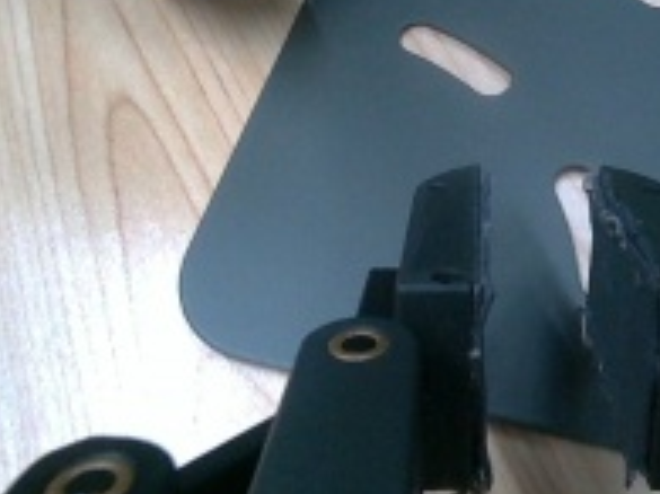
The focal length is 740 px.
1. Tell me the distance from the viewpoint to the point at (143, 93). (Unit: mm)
Approximately 155 millimetres.
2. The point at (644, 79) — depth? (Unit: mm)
Approximately 130 millimetres.
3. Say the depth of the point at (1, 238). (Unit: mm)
Approximately 146 millimetres.
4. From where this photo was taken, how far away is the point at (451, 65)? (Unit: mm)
Approximately 141 millimetres.
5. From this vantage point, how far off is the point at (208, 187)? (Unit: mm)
Approximately 142 millimetres.
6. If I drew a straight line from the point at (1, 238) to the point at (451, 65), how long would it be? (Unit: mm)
Approximately 89 millimetres.
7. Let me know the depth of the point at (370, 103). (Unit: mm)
Approximately 141 millimetres.
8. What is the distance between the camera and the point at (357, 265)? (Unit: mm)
Approximately 127 millimetres.
